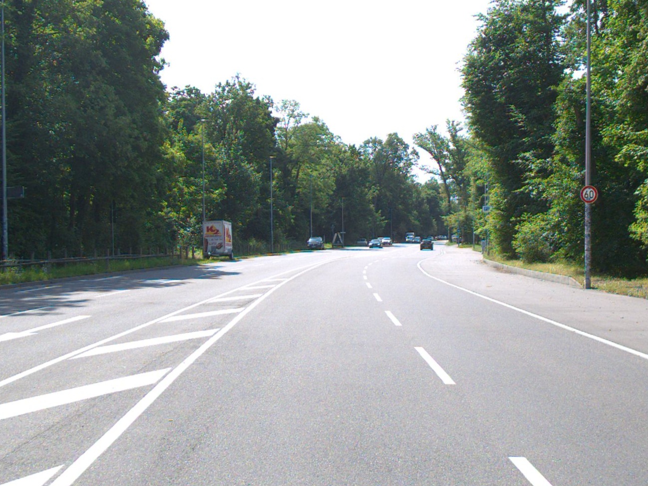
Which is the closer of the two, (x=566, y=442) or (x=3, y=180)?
(x=566, y=442)

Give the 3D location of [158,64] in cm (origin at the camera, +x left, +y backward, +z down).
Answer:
(1070, -5232, -1101)

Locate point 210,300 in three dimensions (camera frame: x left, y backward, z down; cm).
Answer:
(284, -2013, 136)

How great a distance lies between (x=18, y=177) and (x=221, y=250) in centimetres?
1794

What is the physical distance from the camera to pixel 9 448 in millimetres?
5954

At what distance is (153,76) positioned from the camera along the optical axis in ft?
143

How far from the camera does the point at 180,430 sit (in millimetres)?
6485

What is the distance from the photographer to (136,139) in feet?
149

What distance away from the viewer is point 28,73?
38299 mm

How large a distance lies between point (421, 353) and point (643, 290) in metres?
15.1

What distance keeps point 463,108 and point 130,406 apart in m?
46.7

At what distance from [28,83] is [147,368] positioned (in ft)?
100

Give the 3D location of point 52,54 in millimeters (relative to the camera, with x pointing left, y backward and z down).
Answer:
(12795, -38179, -8463)

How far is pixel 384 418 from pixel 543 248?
37.4 metres

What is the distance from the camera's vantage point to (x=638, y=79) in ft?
85.0

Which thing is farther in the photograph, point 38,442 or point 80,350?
point 80,350

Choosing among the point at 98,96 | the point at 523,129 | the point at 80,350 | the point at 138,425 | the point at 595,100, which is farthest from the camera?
the point at 523,129

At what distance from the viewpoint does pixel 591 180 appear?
32.2 m

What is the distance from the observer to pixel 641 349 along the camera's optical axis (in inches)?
454

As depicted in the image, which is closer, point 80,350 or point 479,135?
point 80,350

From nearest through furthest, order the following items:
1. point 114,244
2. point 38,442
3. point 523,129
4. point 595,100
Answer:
1. point 38,442
2. point 595,100
3. point 114,244
4. point 523,129

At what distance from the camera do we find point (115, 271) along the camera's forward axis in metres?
33.3

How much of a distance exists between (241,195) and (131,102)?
35145 millimetres
